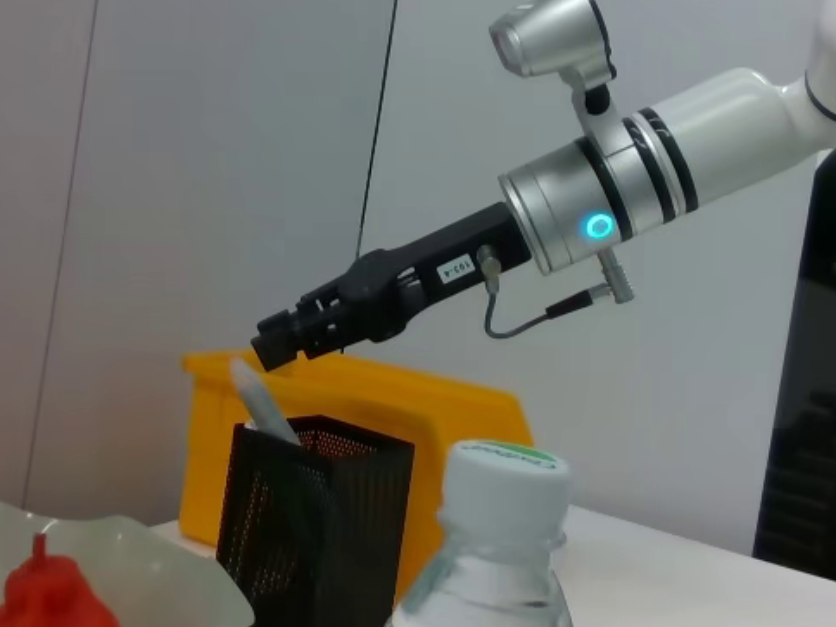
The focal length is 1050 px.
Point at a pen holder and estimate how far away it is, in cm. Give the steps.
Position in the image: (313, 512)
Opposite edges: (222, 523), (400, 548)
Size in the image = √((400 - 222)² + (548 - 523)²) = 180 px
Actual size ≈ 9.5 cm
Depth = focal length · actual size / size in the image = 1050 · 9.5 / 180 = 55.4 cm
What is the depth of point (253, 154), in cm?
83.6
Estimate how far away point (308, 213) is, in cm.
92.6
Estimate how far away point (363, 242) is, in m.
1.02
